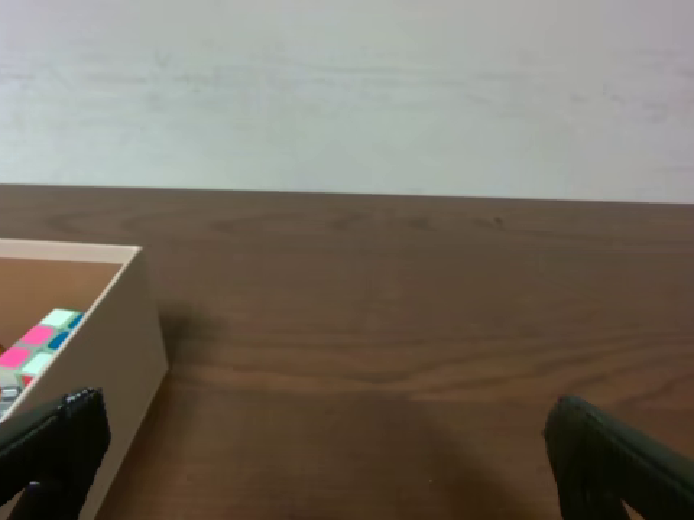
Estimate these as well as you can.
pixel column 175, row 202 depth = 56.9 centimetres
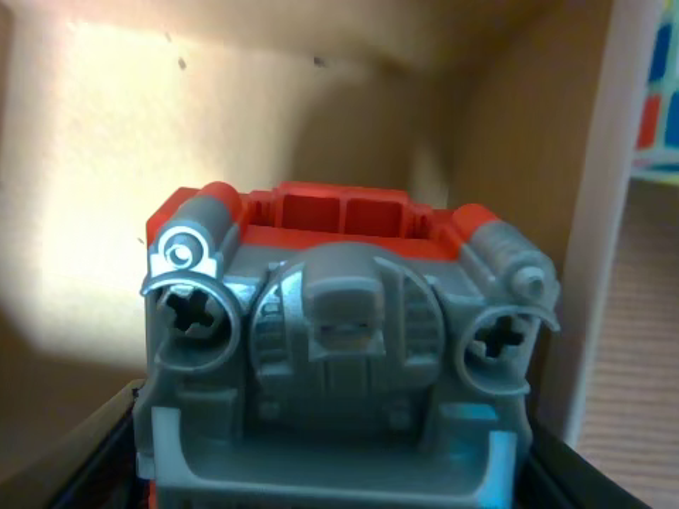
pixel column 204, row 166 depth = 17.7 centimetres
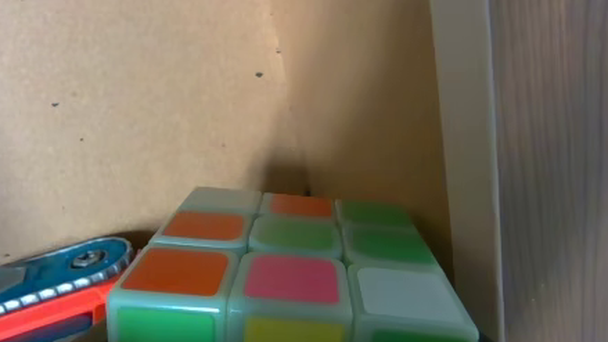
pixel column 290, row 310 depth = 6.4 centimetres
